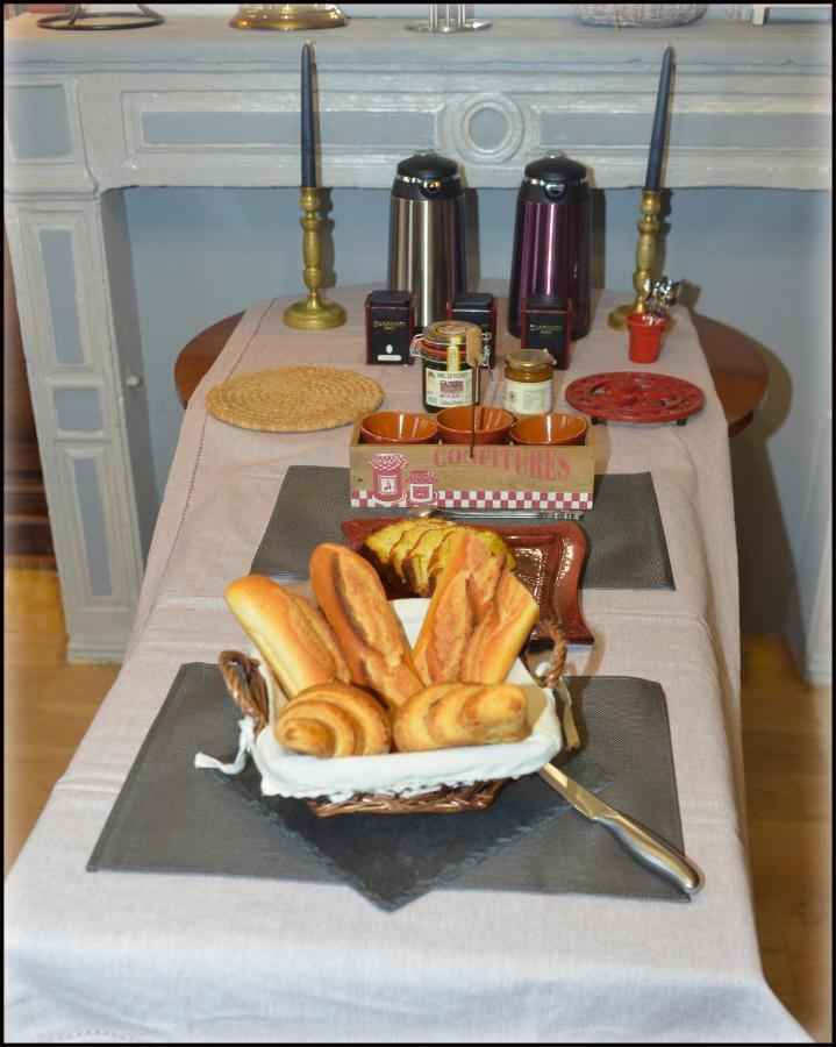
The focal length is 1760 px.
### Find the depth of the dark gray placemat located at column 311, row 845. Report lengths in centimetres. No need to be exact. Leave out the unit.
141

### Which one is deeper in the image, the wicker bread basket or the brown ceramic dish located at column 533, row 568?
brown ceramic dish

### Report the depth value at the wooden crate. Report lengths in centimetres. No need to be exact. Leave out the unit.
184

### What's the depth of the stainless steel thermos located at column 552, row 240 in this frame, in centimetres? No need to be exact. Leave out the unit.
228

